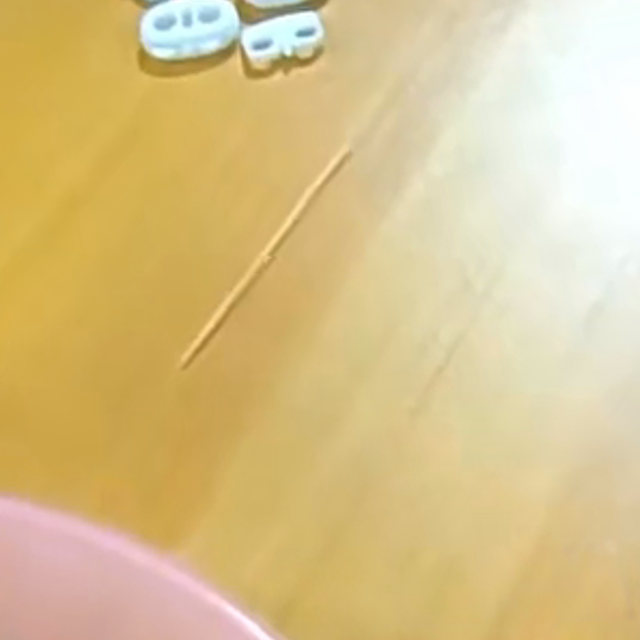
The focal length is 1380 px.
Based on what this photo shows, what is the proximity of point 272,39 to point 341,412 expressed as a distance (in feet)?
0.30

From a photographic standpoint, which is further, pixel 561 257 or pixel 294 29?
pixel 294 29

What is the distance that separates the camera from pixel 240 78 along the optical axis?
304 millimetres

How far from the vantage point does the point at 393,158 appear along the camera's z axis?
0.29 m

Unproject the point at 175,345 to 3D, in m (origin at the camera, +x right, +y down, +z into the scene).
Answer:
(-0.028, 0.005, 0.275)

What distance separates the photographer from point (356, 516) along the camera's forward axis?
0.814 ft

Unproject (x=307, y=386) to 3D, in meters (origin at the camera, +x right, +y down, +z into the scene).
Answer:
(-0.002, 0.013, 0.265)

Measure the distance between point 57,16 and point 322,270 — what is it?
100 millimetres

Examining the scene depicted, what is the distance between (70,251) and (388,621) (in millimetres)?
105

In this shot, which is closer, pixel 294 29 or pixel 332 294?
pixel 332 294

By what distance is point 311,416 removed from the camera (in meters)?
0.26

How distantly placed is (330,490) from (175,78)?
0.347 ft

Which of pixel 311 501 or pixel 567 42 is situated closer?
pixel 311 501

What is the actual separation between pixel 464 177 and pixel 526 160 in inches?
0.53

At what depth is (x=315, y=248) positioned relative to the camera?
0.922 ft

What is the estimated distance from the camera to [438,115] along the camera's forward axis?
29.9cm

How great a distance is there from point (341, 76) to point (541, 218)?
0.191ft

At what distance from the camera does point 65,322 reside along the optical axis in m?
0.28

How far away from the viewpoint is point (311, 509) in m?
0.25

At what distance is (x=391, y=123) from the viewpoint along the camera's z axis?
29.8 cm

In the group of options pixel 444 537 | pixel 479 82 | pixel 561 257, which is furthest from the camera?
pixel 479 82

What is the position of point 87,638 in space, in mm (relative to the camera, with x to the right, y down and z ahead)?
(-35, 48, 215)

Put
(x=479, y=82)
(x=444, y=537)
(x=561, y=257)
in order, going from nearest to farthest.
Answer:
(x=444, y=537), (x=561, y=257), (x=479, y=82)
